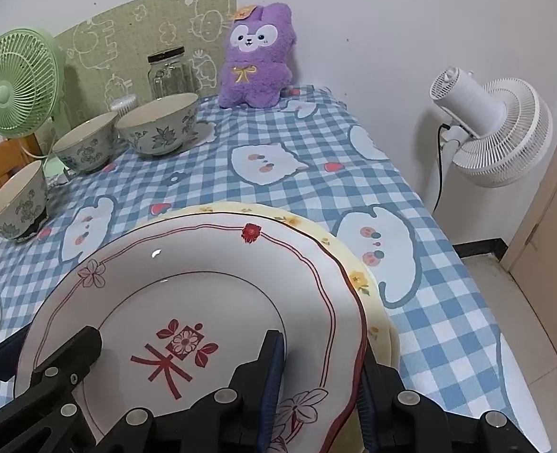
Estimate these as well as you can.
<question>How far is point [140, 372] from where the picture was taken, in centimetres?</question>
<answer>Point [140, 372] is at a depth of 12.6 centimetres.</answer>
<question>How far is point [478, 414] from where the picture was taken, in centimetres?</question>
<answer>Point [478, 414] is at a depth of 11.5 centimetres.</answer>
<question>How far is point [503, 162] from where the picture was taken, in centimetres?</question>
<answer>Point [503, 162] is at a depth of 43.8 centimetres.</answer>
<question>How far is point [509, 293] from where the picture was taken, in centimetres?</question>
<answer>Point [509, 293] is at a depth of 94.1 centimetres.</answer>
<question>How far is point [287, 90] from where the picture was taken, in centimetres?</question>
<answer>Point [287, 90] is at a depth of 57.3 centimetres.</answer>
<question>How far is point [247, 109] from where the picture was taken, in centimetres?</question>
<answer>Point [247, 109] is at a depth of 51.0 centimetres.</answer>
